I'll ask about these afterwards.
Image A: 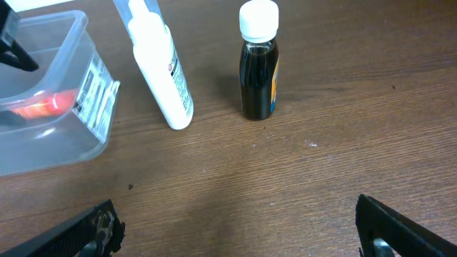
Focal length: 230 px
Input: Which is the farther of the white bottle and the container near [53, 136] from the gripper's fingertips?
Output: The container.
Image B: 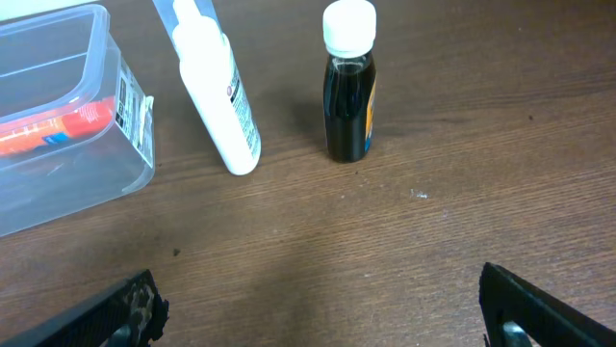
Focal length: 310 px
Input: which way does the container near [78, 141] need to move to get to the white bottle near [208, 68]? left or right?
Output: Right.
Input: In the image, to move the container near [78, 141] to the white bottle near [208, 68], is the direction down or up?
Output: Up.
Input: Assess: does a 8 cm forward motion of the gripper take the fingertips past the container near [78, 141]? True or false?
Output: False.
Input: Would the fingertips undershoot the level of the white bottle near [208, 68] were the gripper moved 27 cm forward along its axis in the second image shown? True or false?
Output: False.
